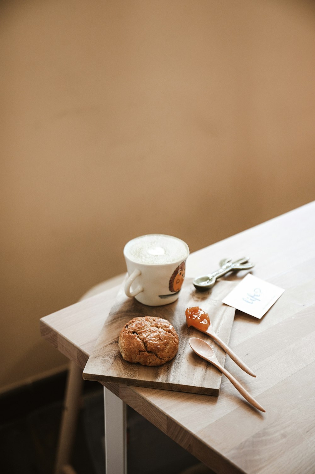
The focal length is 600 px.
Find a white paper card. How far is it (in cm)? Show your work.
Pixel: (253, 296)
Edges: (222, 300), (283, 292)
Span in pixels = √((283 - 222)² + (300 - 292)²) = 62 px
Physical span ≈ 8.8 cm
Depth = focal length · physical span / span in pixels = 600 · 8.8 / 62 = 85.2 cm
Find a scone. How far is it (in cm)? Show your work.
Pixel: (148, 341)
Edges: (118, 340), (177, 342)
Span in pixels = √((177 - 118)² + (342 - 340)²) = 59 px
Physical span ≈ 7.2 cm
Depth = focal length · physical span / span in pixels = 600 · 7.2 / 59 = 73.2 cm
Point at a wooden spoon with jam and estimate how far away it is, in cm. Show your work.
Pixel: (207, 329)
Edges: (187, 308), (253, 376)
Span in pixels = √((253 - 187)² + (376 - 308)²) = 95 px
Physical span ≈ 12.3 cm
Depth = focal length · physical span / span in pixels = 600 · 12.3 / 95 = 77.7 cm
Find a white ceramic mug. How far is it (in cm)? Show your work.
Pixel: (155, 268)
Edges: (149, 306), (161, 233)
Span in pixels = √((161 - 149)² + (306 - 233)²) = 74 px
Physical span ≈ 10.0 cm
Depth = focal length · physical span / span in pixels = 600 · 10.0 / 74 = 81.1 cm
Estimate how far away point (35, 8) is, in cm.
115.2
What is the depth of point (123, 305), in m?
0.843
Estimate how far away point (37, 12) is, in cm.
115.8
